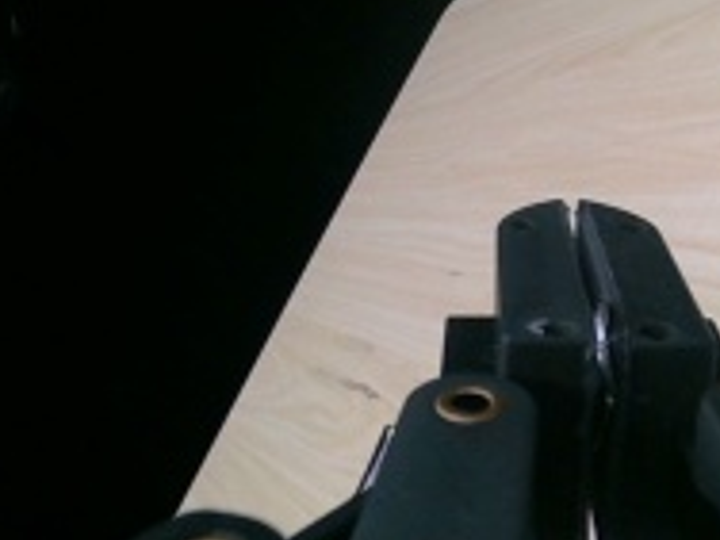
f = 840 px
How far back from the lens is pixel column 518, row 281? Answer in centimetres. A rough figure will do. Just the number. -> 9
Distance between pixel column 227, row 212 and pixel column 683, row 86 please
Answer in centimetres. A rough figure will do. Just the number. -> 98
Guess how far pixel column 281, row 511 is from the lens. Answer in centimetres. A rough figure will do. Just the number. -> 52
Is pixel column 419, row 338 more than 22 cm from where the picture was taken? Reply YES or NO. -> YES.
